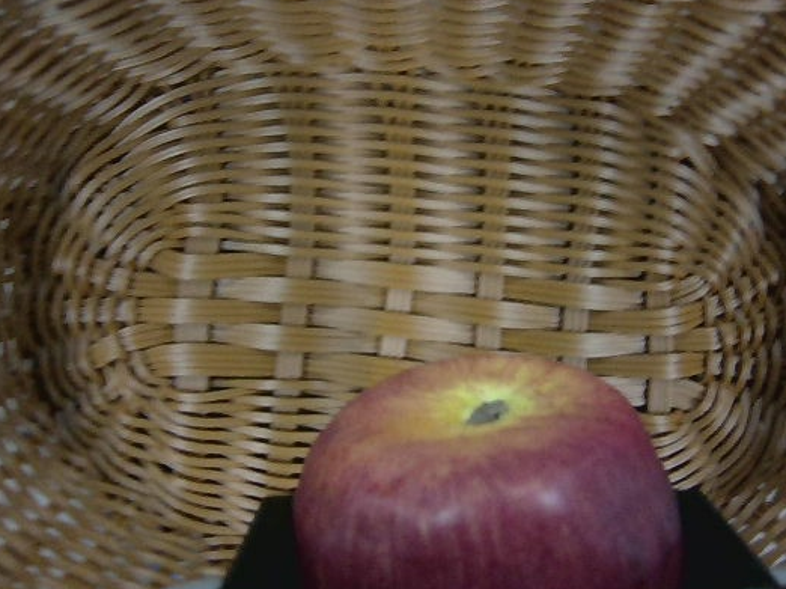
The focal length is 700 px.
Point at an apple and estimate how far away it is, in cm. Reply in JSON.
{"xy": [490, 490], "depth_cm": 12.0}
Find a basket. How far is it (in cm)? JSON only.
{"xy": [282, 155], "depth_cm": 23.3}
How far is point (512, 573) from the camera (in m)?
0.116
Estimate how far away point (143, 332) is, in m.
0.225
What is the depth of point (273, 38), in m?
0.219
